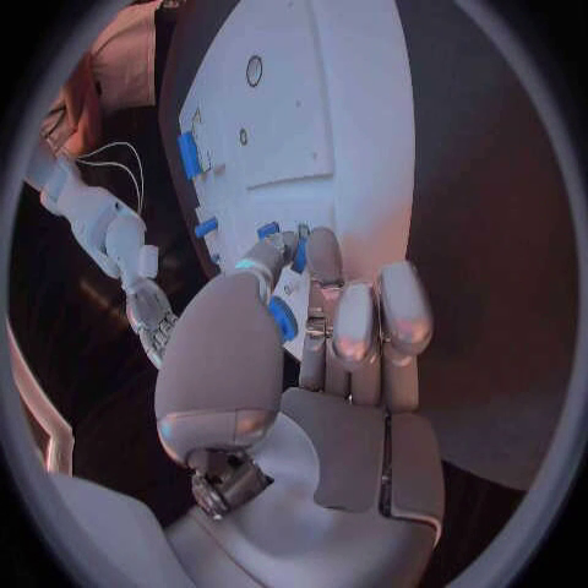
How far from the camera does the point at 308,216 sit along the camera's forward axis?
0.129 meters

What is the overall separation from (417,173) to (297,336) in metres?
0.210

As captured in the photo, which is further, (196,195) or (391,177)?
(196,195)

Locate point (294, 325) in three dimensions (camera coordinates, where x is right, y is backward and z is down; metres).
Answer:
(-0.001, -0.219, 0.034)

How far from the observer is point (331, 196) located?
0.358ft

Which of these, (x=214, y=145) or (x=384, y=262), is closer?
(x=384, y=262)

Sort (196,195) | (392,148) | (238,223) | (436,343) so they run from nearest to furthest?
(392,148) → (436,343) → (238,223) → (196,195)

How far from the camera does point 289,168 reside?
0.113 meters

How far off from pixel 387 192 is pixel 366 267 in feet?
0.154

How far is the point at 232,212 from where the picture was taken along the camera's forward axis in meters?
0.206

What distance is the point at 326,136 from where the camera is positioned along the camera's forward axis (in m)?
0.087

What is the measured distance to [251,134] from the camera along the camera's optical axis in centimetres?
11.8

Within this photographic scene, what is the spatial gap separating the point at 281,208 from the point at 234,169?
0.078m

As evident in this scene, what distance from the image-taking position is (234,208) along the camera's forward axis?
0.652ft

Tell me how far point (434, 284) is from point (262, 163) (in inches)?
6.16

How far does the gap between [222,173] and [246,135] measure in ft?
0.271

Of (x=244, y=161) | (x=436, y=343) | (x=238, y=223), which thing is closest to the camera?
(x=436, y=343)

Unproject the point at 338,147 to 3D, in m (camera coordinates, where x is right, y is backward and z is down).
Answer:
(0.028, -0.090, -0.076)

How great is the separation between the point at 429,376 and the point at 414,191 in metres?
0.132

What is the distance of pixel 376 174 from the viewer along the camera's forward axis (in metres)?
0.084

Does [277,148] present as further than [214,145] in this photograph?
No

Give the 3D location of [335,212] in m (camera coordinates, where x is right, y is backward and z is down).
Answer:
(0.029, -0.113, -0.047)

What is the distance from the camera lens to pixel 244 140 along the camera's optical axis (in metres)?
0.127
